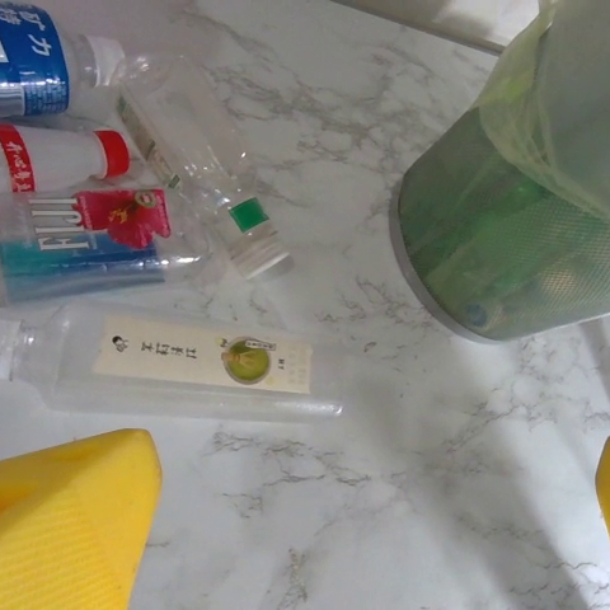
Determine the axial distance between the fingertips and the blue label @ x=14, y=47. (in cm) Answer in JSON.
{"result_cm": 24.7}

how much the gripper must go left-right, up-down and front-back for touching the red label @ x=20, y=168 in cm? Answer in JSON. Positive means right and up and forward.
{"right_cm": -20.7, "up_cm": 0.1, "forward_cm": 21.2}

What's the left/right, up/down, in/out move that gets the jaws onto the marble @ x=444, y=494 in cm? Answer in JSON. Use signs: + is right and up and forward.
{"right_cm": 5.4, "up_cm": -27.1, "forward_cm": 21.4}

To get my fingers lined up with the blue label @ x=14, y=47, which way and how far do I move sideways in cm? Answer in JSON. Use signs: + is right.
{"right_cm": -21.1}

